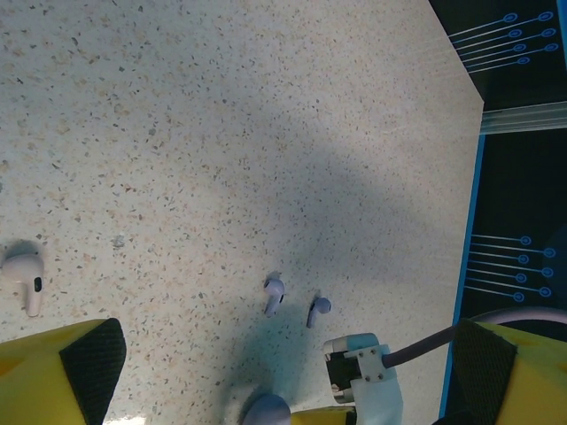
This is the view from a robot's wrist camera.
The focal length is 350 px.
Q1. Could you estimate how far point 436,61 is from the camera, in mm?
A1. Point 436,61 sits about 527 mm away.

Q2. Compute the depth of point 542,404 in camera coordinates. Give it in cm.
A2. Maybe 6.4 cm.

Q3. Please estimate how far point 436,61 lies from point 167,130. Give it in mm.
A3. Looks like 469 mm.

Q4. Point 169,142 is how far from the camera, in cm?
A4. 22.6 cm or so.

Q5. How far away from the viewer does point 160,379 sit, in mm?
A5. Roughly 231 mm from the viewpoint.

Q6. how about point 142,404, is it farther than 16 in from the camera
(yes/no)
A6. No.

